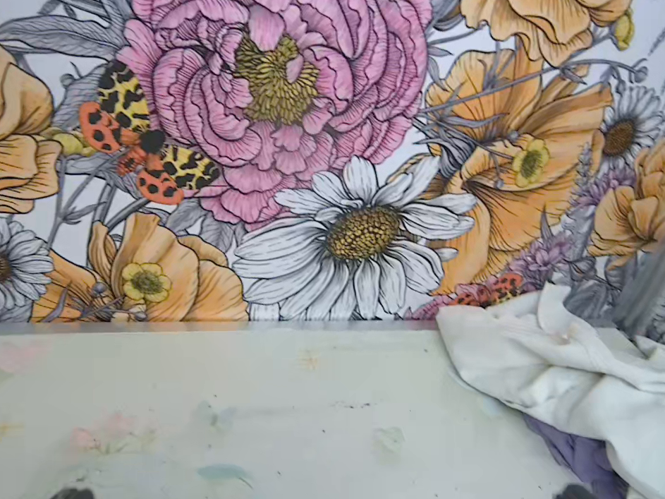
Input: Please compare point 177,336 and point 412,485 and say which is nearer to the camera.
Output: Point 412,485
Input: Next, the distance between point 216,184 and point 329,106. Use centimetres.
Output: Around 15.9 centimeters
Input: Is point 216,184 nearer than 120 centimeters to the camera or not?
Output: Yes
